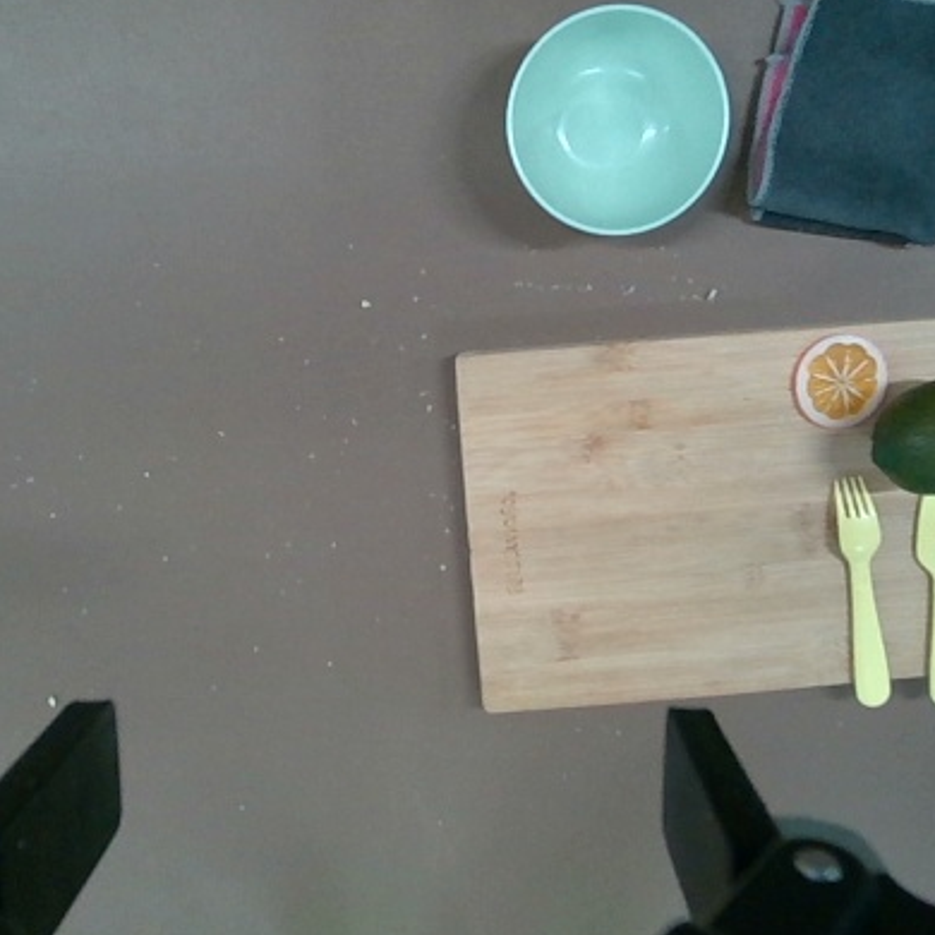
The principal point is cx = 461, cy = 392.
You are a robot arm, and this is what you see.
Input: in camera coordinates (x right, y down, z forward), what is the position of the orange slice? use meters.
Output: 0.230, -0.010, 0.558
